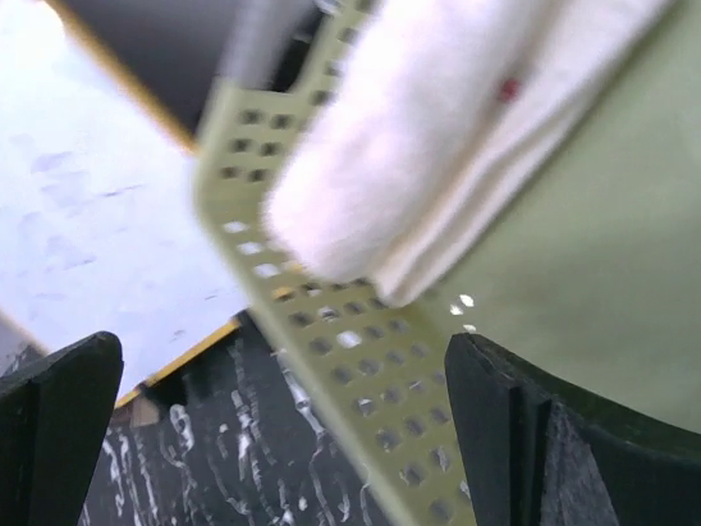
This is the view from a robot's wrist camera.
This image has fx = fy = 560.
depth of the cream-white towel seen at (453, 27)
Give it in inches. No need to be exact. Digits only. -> 7
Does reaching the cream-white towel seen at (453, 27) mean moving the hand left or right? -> right
